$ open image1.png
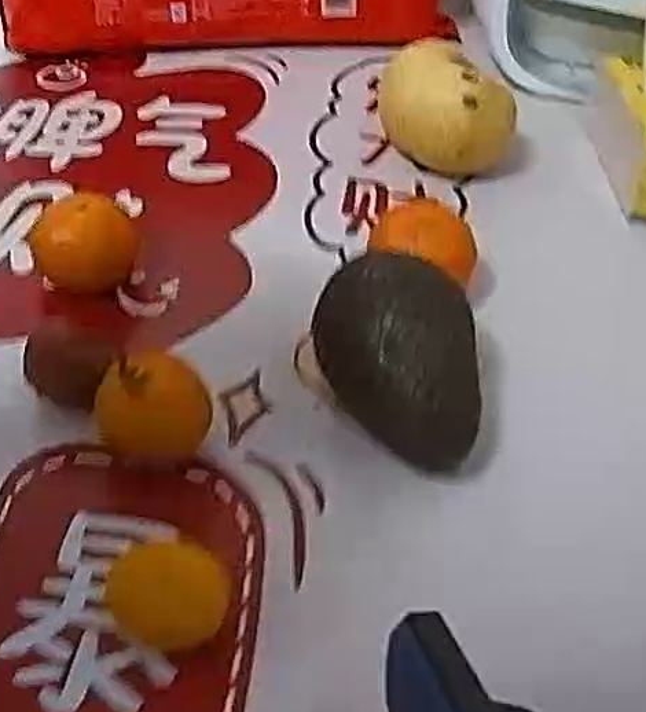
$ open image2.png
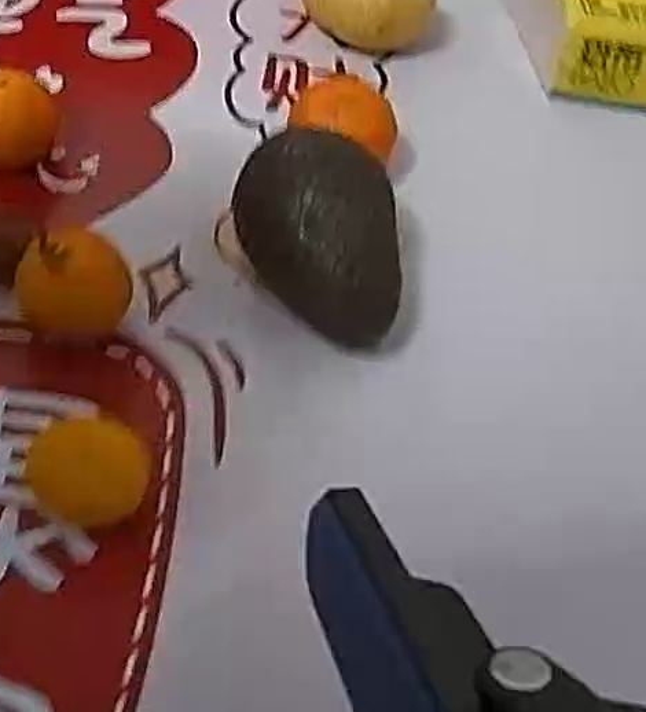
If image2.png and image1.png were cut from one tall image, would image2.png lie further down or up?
Down
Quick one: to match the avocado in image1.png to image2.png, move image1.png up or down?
Up
